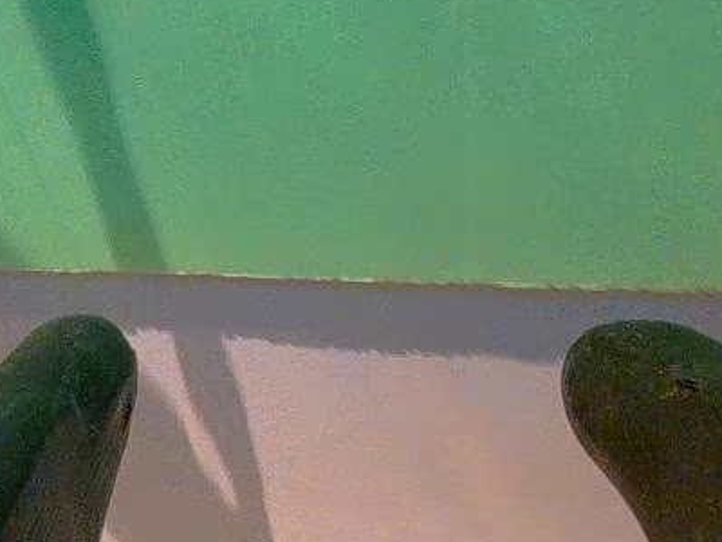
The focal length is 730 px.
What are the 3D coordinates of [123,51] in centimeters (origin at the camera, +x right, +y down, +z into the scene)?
(-7.1, -6.6, 21.8)

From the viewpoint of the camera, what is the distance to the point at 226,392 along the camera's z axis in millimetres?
321

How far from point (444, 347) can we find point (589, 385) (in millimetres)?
175

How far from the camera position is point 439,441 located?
1.016 feet

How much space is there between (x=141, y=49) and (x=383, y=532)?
25.7cm

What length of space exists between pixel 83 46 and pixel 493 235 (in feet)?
0.449

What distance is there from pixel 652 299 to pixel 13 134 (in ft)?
0.713

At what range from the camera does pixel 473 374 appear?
27.8 centimetres

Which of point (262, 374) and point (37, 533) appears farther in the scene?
point (262, 374)

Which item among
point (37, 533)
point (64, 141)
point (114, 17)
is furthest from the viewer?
point (64, 141)

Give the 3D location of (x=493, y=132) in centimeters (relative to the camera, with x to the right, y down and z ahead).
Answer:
(3.6, -3.8, 20.6)

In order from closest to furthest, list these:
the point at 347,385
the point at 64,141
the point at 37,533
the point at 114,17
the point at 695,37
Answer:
the point at 37,533, the point at 695,37, the point at 114,17, the point at 64,141, the point at 347,385

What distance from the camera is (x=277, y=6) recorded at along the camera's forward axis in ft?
0.653

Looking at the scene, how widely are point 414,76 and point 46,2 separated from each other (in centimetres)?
11.2

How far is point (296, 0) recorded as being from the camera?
0.645 ft

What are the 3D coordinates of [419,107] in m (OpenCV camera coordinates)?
(0.016, -0.045, 0.207)

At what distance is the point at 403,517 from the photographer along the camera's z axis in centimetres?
35.1

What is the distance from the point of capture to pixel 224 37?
0.682 feet

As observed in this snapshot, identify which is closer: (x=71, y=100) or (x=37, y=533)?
(x=37, y=533)

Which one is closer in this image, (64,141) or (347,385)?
(64,141)

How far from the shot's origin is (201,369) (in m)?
0.314

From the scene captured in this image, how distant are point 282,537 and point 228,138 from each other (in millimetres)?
245

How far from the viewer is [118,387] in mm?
87
